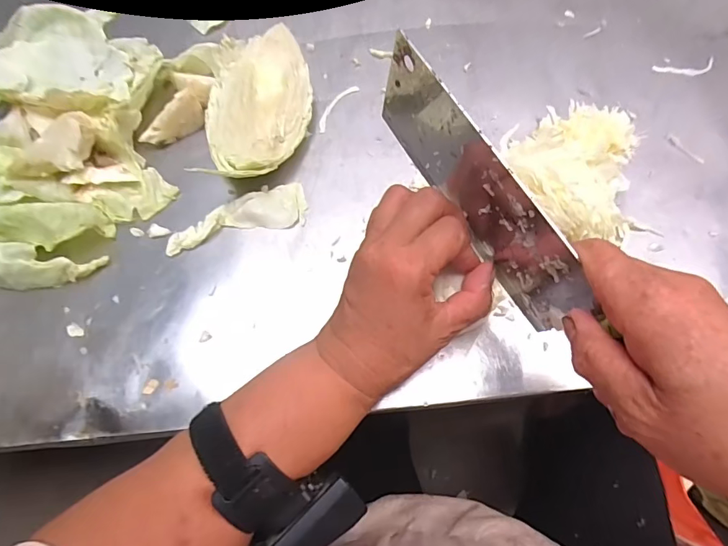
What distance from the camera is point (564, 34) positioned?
442 mm

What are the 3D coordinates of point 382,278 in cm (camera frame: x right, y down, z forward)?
(1.0, 0.3, 24.8)

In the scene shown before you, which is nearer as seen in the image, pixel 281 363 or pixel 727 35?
pixel 281 363

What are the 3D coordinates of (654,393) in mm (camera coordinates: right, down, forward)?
(113, 47, 176)

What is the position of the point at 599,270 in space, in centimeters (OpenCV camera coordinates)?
(10.3, -0.1, 19.8)

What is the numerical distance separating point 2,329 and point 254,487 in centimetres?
24.1

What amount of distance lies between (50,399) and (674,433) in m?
0.36

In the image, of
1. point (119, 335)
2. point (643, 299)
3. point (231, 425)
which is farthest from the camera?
point (119, 335)

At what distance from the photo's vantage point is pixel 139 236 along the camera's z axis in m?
0.36

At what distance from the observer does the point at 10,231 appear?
0.34m

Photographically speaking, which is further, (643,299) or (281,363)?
(281,363)

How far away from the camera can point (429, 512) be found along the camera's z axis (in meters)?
0.42

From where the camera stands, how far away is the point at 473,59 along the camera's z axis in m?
0.43

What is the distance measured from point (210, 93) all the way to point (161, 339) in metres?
0.22

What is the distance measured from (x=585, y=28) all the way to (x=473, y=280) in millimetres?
333

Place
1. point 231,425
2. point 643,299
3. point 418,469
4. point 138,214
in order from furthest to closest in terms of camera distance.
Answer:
1. point 418,469
2. point 138,214
3. point 231,425
4. point 643,299

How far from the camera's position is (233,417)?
25.5 centimetres

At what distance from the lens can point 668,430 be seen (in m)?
0.17

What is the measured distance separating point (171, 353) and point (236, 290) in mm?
63

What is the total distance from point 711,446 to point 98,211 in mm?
403

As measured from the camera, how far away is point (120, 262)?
0.35 metres

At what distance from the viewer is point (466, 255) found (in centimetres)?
27.3

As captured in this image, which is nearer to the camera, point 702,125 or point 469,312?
point 469,312
